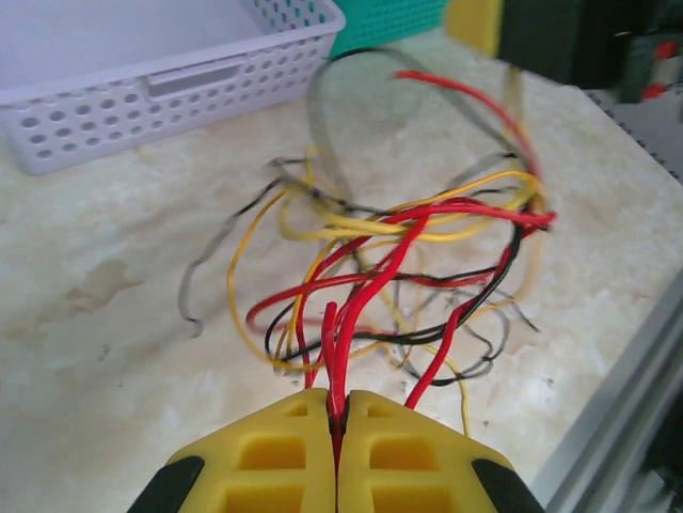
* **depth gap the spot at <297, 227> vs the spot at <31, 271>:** 2.7 inches
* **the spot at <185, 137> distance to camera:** 13.1 inches
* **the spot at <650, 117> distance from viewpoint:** 21.9 inches
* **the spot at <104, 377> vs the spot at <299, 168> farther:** The spot at <299, 168>
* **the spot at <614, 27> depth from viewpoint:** 6.7 inches
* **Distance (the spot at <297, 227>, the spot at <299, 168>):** 2.3 inches
